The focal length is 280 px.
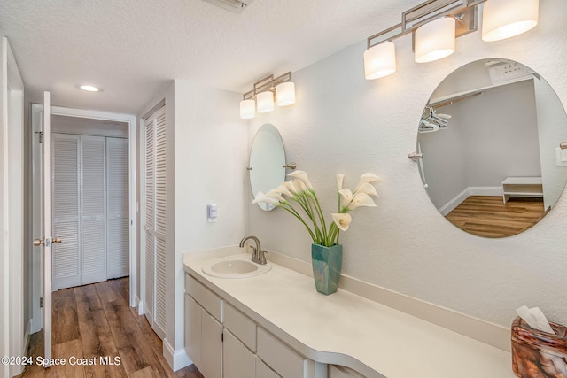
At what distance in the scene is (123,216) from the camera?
13.7ft

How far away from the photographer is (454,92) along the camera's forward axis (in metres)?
1.14

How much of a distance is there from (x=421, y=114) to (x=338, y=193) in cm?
53

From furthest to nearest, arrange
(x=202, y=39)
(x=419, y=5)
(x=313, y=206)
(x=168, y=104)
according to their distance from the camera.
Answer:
(x=168, y=104)
(x=313, y=206)
(x=202, y=39)
(x=419, y=5)

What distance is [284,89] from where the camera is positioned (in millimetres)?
1783

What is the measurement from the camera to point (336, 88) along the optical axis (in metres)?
1.61

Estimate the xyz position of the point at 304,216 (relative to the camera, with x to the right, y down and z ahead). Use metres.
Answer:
(0.14, 0.18, 1.84)

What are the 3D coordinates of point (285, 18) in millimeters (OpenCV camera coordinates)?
(10, -772, 1272)

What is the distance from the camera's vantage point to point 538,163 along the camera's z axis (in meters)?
0.94

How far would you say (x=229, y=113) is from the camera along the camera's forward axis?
229 cm

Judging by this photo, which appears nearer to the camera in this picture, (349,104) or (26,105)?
(349,104)

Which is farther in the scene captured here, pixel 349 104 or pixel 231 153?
pixel 231 153

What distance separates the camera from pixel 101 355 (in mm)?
2297

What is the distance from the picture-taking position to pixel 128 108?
2.78 metres

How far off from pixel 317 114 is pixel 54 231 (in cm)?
387

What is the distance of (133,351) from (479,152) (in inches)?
110

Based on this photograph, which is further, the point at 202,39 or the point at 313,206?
the point at 313,206

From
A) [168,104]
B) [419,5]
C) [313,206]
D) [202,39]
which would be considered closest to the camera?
[419,5]

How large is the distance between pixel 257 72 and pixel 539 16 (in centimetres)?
144

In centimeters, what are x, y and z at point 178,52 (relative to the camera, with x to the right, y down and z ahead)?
(-60, -78, 160)

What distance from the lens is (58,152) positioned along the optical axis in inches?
146

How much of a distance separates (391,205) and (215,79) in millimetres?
1496

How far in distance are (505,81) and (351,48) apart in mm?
764
